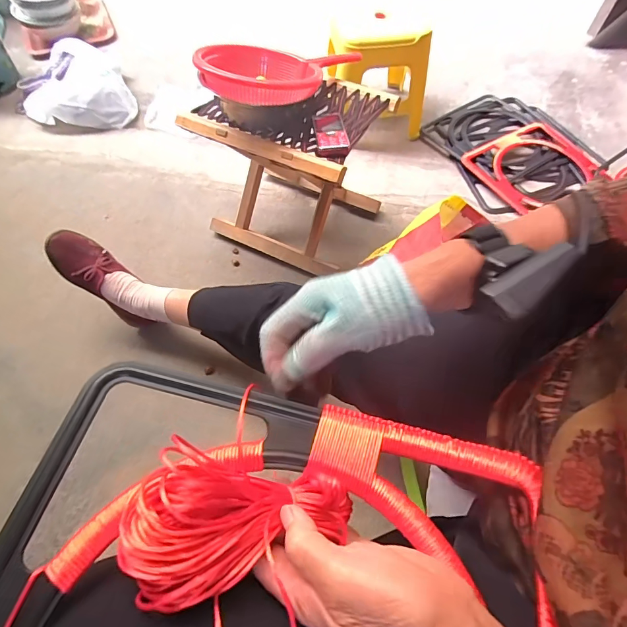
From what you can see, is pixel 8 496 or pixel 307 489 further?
pixel 8 496

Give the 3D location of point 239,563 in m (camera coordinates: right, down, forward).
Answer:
(-0.042, 0.142, 0.216)

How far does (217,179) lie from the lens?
3.531 ft

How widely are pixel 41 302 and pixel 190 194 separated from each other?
0.443m

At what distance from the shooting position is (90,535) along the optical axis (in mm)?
218

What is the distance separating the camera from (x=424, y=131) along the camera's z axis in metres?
1.174

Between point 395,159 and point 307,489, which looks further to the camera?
point 395,159

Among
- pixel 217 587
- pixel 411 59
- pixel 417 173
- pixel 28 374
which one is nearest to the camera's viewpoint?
pixel 217 587

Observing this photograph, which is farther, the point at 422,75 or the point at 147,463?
the point at 422,75

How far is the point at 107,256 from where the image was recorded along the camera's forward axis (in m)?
0.735

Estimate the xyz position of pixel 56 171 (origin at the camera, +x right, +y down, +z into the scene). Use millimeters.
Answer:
(-724, -401, 1078)

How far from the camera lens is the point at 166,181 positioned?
3.446 feet

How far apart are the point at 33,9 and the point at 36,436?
1504 mm

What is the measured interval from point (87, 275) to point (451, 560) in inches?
28.41

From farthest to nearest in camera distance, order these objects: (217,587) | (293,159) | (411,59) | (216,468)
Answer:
1. (411,59)
2. (293,159)
3. (216,468)
4. (217,587)

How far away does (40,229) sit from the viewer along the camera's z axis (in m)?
0.972

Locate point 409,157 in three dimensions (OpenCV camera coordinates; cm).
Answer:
(28.8, -46.8, 114.8)

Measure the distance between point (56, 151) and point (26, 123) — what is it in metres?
0.173

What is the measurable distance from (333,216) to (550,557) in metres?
0.873

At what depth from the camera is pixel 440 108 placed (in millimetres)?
1244

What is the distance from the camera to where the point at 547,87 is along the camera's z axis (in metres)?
1.299

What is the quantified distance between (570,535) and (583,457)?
45 millimetres

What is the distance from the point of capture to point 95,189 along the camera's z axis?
41.47 inches
